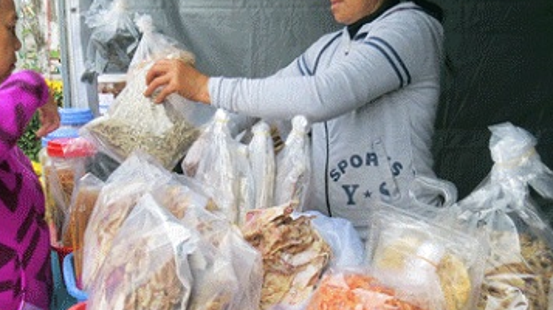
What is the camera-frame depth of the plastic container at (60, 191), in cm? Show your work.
Opposite edges: (81, 137), (52, 247)
True span parallel to the image plane ≈ 32.9 cm
Span in pixels = √((81 - 52)² + (247 - 137)²) = 114 px
Focal length ≈ 630 px
Distance = focal length · true span / span in pixels = 630 · 32.9 / 114 = 181.8 cm
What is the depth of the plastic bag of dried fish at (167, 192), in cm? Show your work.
Opposite edges: (79, 282), (201, 191)
True span parallel to the image plane ≈ 32.1 cm
Span in pixels = √((201 - 79)² + (282 - 191)²) = 152 px
Distance = focal length · true span / span in pixels = 630 · 32.1 / 152 = 133.0 cm
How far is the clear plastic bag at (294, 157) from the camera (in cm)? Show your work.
Opposite edges: (303, 115), (296, 210)
True span parallel to the image plane ≈ 21.8 cm
Span in pixels = √((303 - 296)² + (210 - 115)²) = 95 px
Distance = focal length · true span / span in pixels = 630 · 21.8 / 95 = 144.6 cm
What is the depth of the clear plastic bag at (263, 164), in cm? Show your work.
Opposite edges: (261, 120), (261, 209)
True span parallel to the image plane ≈ 20.4 cm
Span in pixels = 209 - 120 = 89 px
Distance = focal length · true span / span in pixels = 630 · 20.4 / 89 = 144.4 cm
